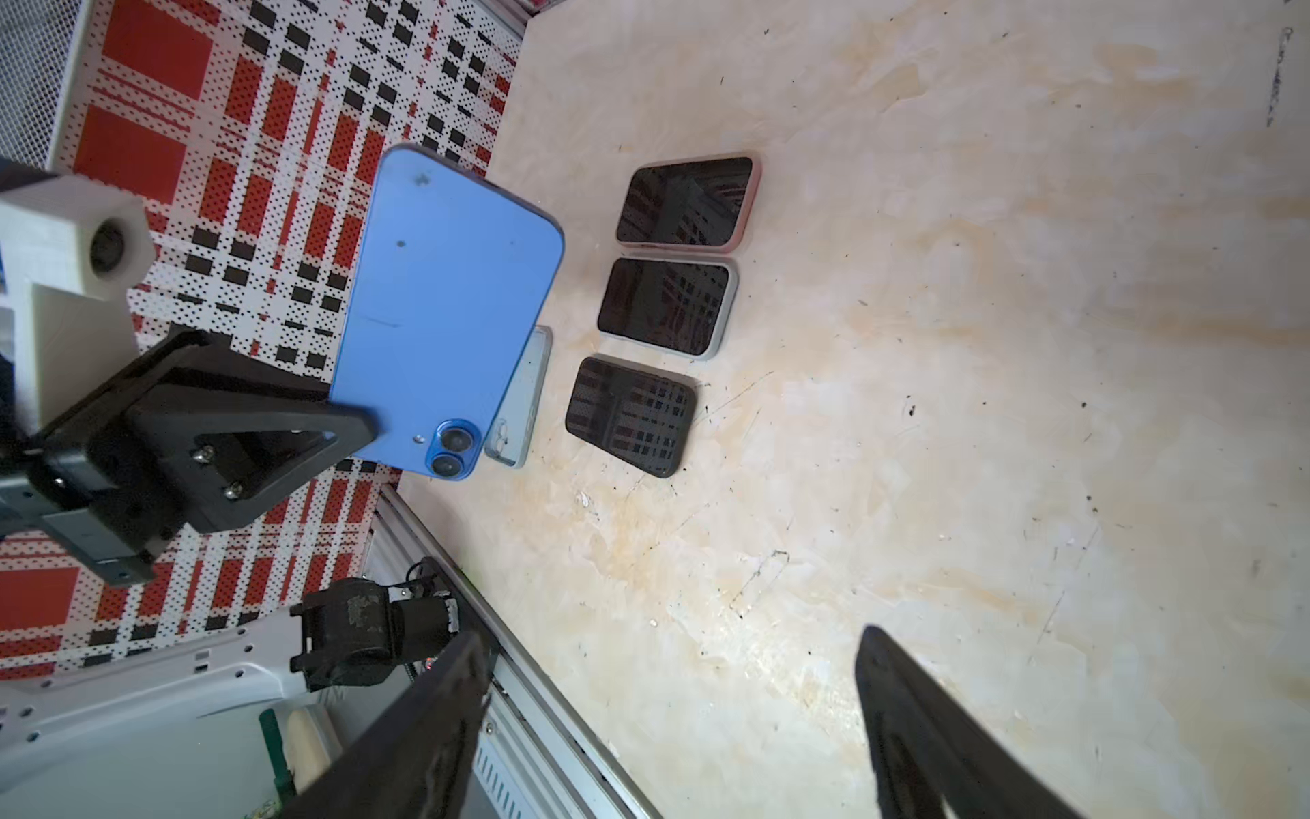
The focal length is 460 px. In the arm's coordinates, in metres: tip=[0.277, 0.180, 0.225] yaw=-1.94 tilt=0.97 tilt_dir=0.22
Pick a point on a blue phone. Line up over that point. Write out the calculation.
Blue phone: at (461, 251)
Spot straight below the gripper: (901, 586)
Error right in the picture ~ -0.099 m
Error up in the picture ~ 0.129 m
Picture right, in the arm's axes = (cos(yaw), sin(yaw)) = (cos(-1.94), sin(-1.94)) = (-0.361, -0.933)
Picture up, in the arm's axes = (-sin(yaw), cos(yaw)) = (0.933, -0.361)
Move = error right * picture right + error up * picture up = -0.099 * (-0.361, -0.933) + 0.129 * (0.933, -0.361) = (0.156, 0.046) m
Target = tip + move = (0.277, 0.180) + (0.156, 0.046) = (0.433, 0.226) m
Distance to move = sqrt(0.156**2 + 0.046**2) = 0.163 m
Lined up before moving (within 0.02 m)? 0.163 >= 0.02, so no
